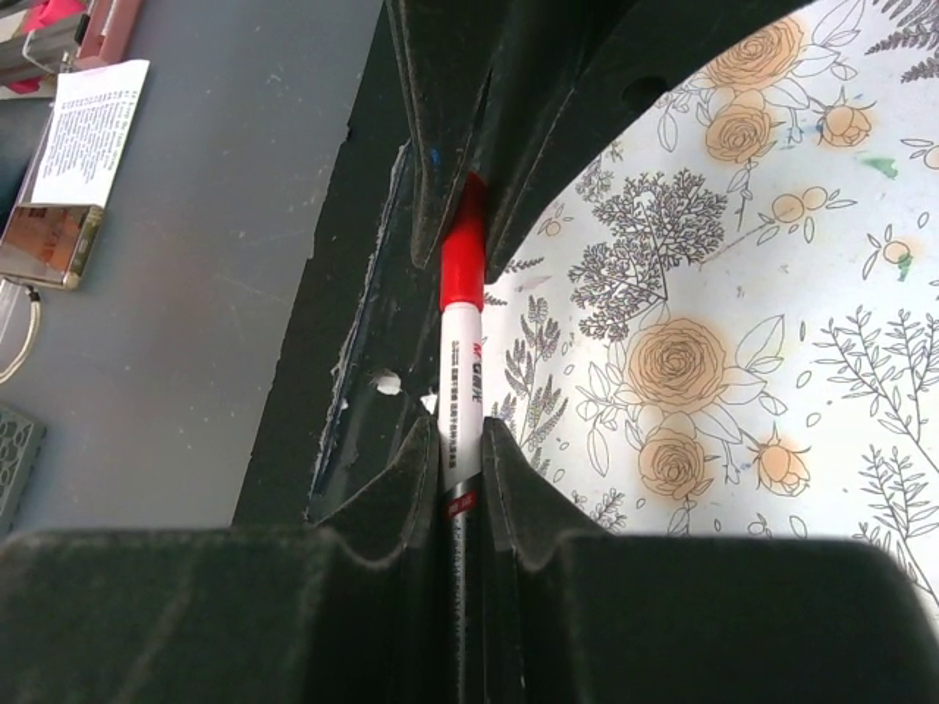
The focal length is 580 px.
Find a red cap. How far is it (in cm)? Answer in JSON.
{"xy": [461, 253], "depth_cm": 14.7}
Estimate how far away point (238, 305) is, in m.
0.385
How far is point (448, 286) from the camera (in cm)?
14.4
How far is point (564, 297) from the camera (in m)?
0.272
